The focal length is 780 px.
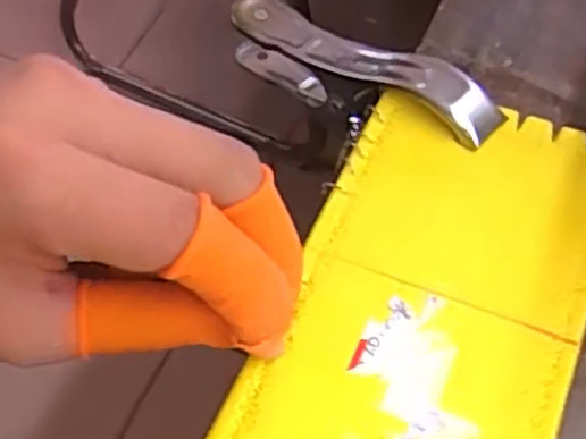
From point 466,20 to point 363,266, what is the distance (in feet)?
0.415

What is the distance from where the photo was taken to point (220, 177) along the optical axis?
0.195m

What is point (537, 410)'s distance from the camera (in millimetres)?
210

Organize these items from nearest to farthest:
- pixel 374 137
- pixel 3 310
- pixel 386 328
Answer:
pixel 3 310 < pixel 386 328 < pixel 374 137

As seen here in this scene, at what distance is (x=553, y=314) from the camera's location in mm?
225

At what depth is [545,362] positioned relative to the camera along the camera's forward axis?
0.218 metres

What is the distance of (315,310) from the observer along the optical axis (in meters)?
0.226

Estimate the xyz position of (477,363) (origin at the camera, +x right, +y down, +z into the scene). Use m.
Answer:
(0.050, 0.039, 0.217)

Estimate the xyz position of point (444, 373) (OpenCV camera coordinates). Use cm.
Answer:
(4.1, 4.2, 21.4)

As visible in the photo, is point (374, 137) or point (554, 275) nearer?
point (554, 275)

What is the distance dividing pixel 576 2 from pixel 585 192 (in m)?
0.103

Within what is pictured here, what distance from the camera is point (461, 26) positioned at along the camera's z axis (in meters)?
0.306

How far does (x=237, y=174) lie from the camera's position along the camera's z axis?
198 mm

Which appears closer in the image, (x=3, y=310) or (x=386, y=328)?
(x=3, y=310)

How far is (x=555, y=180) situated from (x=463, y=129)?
0.033 meters

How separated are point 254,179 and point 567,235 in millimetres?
101

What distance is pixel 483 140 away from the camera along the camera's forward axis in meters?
0.259

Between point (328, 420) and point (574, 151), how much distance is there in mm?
123

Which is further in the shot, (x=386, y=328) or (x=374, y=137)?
(x=374, y=137)

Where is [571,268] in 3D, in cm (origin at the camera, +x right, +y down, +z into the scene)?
(8.1, 1.4, 23.4)

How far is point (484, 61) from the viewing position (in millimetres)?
297

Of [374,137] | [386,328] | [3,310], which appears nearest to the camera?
[3,310]

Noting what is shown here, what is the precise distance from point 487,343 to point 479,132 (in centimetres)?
7.5
